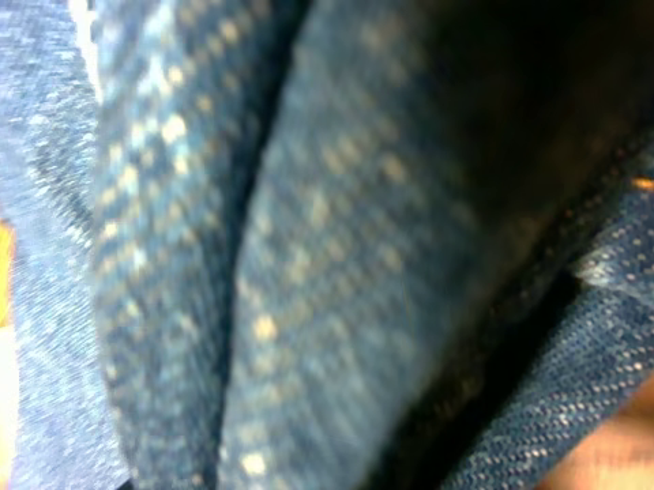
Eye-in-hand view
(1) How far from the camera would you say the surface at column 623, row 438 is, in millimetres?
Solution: 92
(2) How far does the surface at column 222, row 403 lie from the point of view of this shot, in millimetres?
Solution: 64
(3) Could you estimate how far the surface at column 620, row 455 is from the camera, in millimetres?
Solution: 93
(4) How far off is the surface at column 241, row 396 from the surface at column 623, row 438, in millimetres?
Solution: 81
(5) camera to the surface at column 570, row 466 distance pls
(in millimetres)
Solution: 99
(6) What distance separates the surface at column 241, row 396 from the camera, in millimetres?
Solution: 61
